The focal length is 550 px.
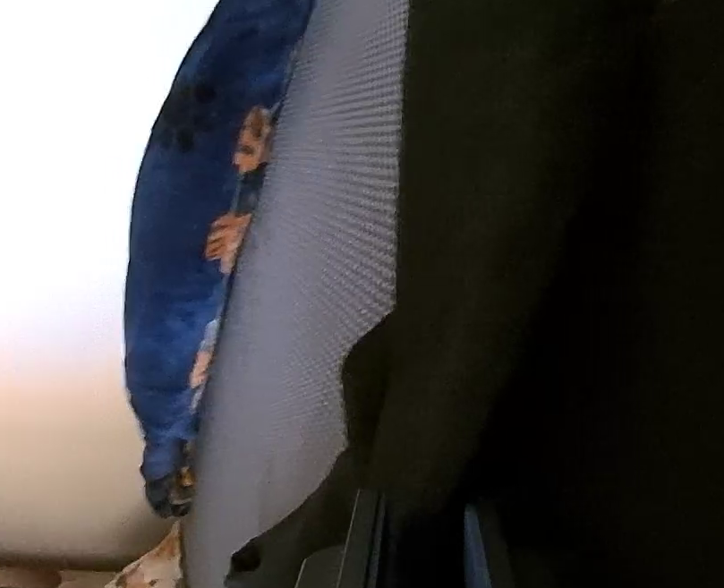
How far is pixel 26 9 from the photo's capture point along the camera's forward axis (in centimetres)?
39.4

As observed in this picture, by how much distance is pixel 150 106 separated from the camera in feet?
1.622

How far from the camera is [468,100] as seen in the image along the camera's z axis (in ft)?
0.459

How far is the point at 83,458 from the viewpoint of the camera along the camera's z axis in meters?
0.881

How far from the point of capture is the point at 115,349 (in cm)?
71.6

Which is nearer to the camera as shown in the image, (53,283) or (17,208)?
(17,208)

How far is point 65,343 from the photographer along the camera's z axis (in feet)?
2.254

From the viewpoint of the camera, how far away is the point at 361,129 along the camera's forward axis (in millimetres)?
283

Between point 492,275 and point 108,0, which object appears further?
point 108,0

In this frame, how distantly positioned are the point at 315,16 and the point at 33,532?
1.225m

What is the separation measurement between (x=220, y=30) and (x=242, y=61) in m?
0.034

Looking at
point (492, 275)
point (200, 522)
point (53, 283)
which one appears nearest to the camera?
point (492, 275)

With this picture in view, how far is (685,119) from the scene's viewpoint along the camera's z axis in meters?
0.096

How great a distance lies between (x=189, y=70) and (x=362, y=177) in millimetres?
258

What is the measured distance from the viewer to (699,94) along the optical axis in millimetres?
93

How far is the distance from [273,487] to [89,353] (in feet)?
1.563

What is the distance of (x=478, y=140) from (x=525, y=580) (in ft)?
0.334

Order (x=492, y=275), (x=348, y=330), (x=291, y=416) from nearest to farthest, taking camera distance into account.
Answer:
(x=492, y=275)
(x=348, y=330)
(x=291, y=416)

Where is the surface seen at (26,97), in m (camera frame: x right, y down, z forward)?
(-0.336, -0.205, 0.454)

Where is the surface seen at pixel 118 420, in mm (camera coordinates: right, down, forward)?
(-401, 193, 824)

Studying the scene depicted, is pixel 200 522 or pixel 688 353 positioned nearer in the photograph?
pixel 688 353

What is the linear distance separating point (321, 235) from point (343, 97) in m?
0.085

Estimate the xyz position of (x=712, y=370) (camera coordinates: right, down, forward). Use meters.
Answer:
(0.065, 0.013, 0.088)
